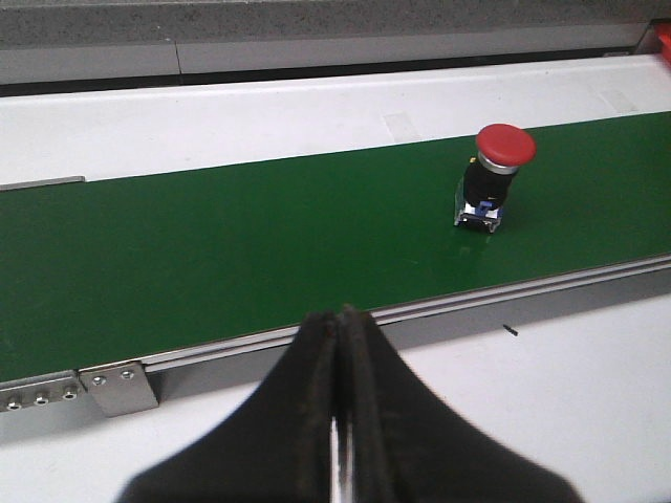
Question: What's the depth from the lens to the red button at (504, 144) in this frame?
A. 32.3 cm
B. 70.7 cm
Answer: A

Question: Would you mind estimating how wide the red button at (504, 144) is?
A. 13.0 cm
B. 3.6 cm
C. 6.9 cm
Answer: B

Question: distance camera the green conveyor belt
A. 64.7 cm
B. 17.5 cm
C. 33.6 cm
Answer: C

